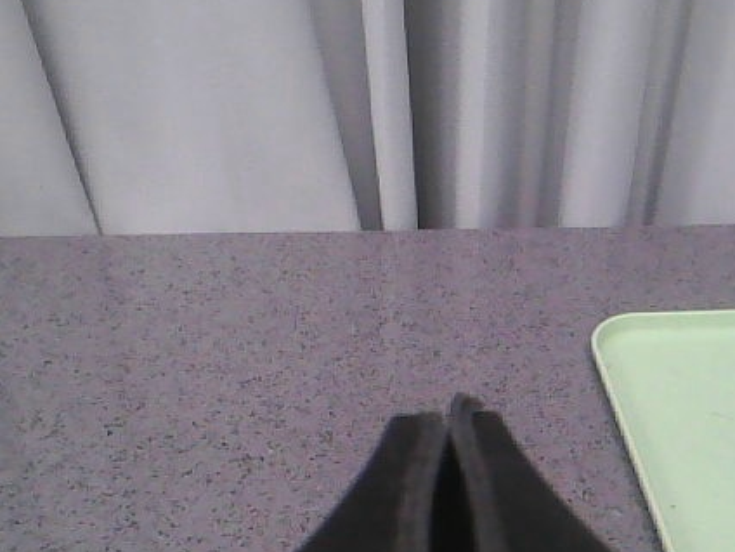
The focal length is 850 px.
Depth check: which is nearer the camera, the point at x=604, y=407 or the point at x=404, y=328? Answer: the point at x=604, y=407
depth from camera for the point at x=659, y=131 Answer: 63.3 cm
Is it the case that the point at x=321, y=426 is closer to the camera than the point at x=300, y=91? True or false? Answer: true
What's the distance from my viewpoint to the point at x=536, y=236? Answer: 63.6 cm
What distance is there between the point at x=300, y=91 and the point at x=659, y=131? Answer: 27.1 cm
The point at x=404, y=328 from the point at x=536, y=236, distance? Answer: 15.4 cm
